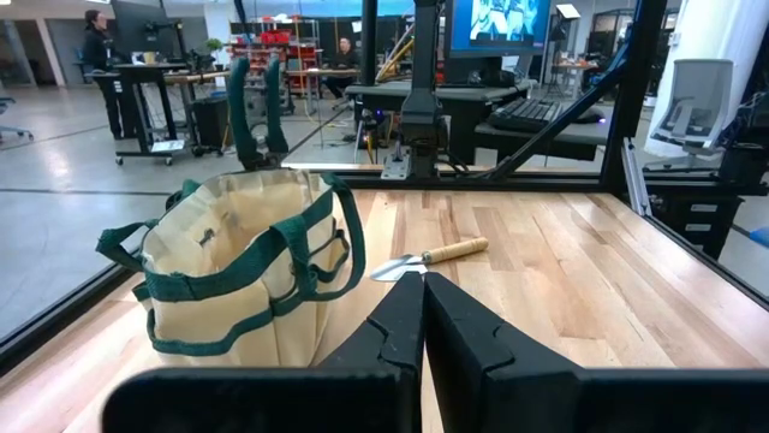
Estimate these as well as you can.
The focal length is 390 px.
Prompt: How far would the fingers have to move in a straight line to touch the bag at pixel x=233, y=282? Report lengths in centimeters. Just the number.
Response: 16.9

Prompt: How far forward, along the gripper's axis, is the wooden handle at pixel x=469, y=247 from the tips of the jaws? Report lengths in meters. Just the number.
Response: 0.382

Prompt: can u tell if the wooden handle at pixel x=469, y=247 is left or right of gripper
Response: right

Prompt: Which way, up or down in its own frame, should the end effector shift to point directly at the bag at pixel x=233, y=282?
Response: down

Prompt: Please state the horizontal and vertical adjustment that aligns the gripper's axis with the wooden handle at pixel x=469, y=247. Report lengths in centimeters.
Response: right 9.7 / down 15.7

